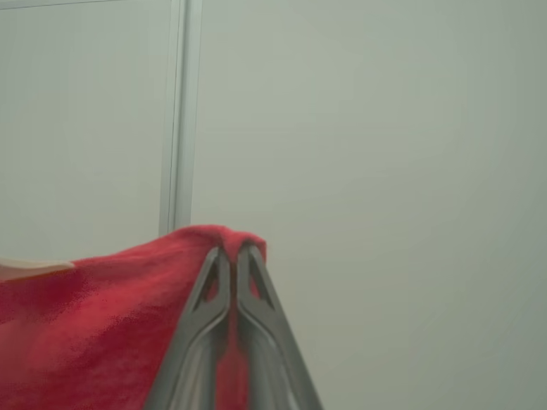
Compute the depth of the surface at <214, 31> in camera coordinates. Don't use digits. -> seventy centimetres
Looking at this photo, what's the depth of the surface at <342, 155>? Don't use digits. -> sixty-five centimetres
How far away does the surface at <376, 142> sit from the point where this was shot? Don't use digits. -> sixty-five centimetres
Work out how far the surface at <112, 162> is from the camera's viewpoint. Don't use digits. -> sixty-eight centimetres
What's the distance from my viewpoint to the surface at <237, 144>? Don't use digits. -> sixty-seven centimetres
